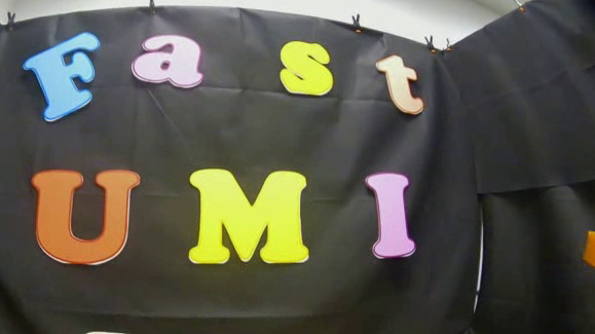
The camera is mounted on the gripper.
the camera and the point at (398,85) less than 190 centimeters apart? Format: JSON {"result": true}
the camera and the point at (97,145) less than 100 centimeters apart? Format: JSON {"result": true}
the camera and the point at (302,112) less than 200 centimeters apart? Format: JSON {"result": true}
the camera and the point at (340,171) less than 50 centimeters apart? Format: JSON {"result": false}
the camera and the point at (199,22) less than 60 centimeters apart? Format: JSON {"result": false}
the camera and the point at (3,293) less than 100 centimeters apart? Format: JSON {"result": true}
